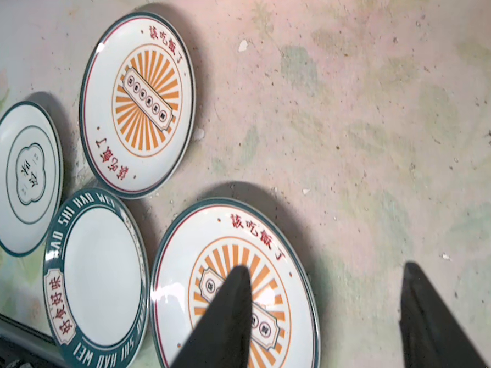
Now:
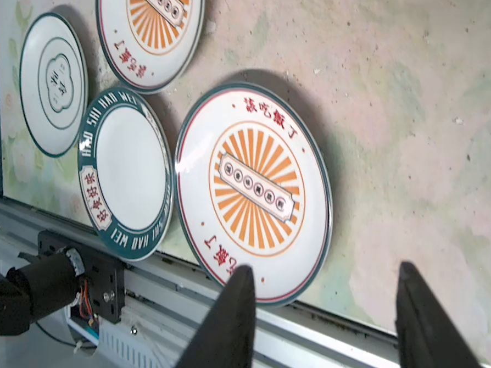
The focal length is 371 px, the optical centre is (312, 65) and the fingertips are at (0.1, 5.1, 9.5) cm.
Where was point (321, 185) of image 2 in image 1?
[307, 313]
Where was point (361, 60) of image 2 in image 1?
[350, 185]
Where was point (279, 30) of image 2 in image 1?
[268, 146]
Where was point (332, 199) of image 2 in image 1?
[318, 328]
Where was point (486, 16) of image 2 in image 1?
[469, 156]
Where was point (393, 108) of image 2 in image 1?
[381, 237]
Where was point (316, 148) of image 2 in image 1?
[303, 273]
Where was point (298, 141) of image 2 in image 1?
[285, 264]
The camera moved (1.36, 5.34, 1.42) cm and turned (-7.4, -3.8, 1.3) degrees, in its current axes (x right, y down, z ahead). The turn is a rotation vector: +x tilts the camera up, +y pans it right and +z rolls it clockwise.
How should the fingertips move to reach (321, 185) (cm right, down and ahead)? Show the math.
In image 1: (307, 313)
Lens distortion: small, but non-square pixels can throw off triangulation
Estimated depth ≈ 28.8 cm
Right of the camera ≈ 0.6 cm
Down from the camera ≈ 8.7 cm
Offset = (right, down, depth) - fingertips = (0.6, 8.7, 28.8) - (0.1, 5.1, 9.5) = (0.5, 3.6, 19.3) cm
Is that point where the fingertips would close? no
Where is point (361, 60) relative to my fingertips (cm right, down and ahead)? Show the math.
In image 1: (350, 185)
Lens distortion: small, but non-square pixels can throw off triangulation
Estimated depth ≈ 28.6 cm
Right of the camera = (x - centre x) · depth / focal length = (361 - 312) · 28.6 / 371 = 3.8 cm
Down from the camera = (y - centre y) · depth / focal length = (60 - 65) · 28.6 / 371 = -0.4 cm
Offset = (right, down, depth) - fingertips = (3.8, -0.4, 28.6) - (0.1, 5.1, 9.5) = (3.7, -5.5, 19.1) cm
Is that point where the fingertips would close? no
